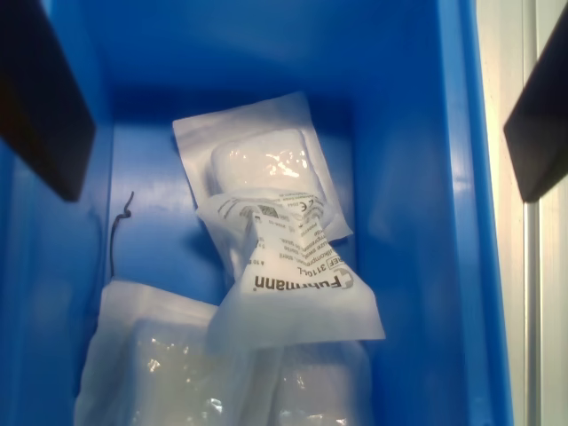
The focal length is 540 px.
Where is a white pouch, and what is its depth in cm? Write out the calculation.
Pixel: (151, 374)
Edges: (89, 350), (272, 391)
Span in the image = sqrt((272 - 89)^2 + (391 - 350)^2) = 188 px
Actual span ≈ 7.5 cm
Distance from the camera = focal length * actual span / span in the image = 540 * 7.5 / 188 = 21.5 cm
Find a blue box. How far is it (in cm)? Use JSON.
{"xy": [387, 71], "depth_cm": 24.4}
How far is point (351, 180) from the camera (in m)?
0.296
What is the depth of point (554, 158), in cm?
10.0
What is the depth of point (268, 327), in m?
0.192
